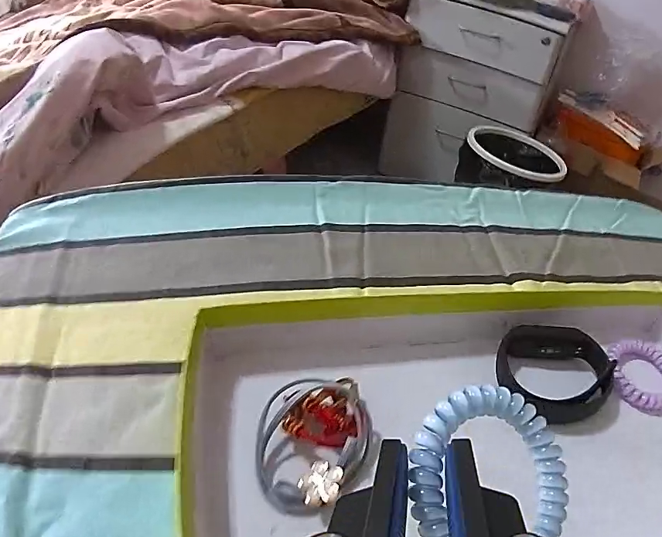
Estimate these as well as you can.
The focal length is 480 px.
Camera distance of the spot at (267, 70)?
[A] 88 inches [B] 53 inches [C] 32 inches
Answer:
C
Find the depth of the spot at (478, 242).
[A] 12 inches [B] 25 inches
Answer:
A
Estimate depth: the spot at (87, 355).
[A] 9 inches [B] 15 inches [C] 5 inches
Answer:
A
Need depth of the spot at (593, 150) from the camera.
[A] 25 inches [B] 48 inches
Answer:
B
Which sits further from the lens, the spot at (143, 323) or the spot at (632, 15)?
[A] the spot at (632, 15) [B] the spot at (143, 323)
Answer:
A
